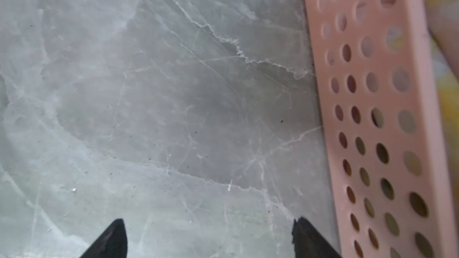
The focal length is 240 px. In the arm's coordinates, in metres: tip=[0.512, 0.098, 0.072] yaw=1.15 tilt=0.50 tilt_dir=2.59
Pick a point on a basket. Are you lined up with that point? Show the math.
Basket: at (385, 144)
Going straight down, the gripper lands at: (206, 184)
Gap right in the picture ≈ 0.073 m
Gap up in the picture ≈ 0.033 m
Picture right, in the arm's axes = (cos(yaw), sin(yaw)) = (cos(1.15), sin(1.15)) = (0.408, 0.913)
Picture up, in the arm's axes = (-sin(yaw), cos(yaw)) = (-0.913, 0.408)
Move = gap right · picture right + gap up · picture up = 0.073 · (0.408, 0.913) + 0.033 · (-0.913, 0.408) = (0.000, 0.080) m
New position = tip + move = (0.512, 0.098) + (0.000, 0.080) = (0.512, 0.178) m
Distance to move = √(0.000² + 0.080²) = 0.080 m
Lined up (within 0.02 m)? 0.080 ≥ 0.02, so no
